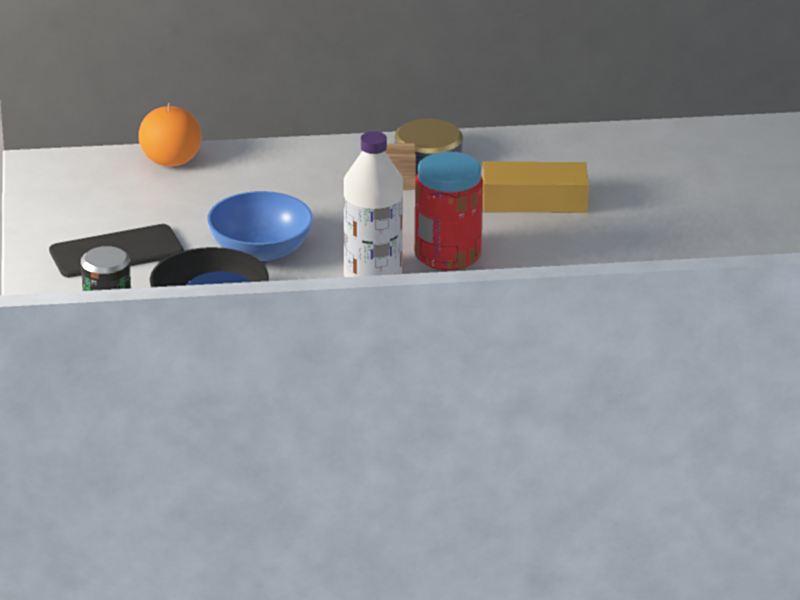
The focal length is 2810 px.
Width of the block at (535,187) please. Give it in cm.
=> approx. 6 centimetres
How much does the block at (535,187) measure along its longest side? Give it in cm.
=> approx. 13 centimetres
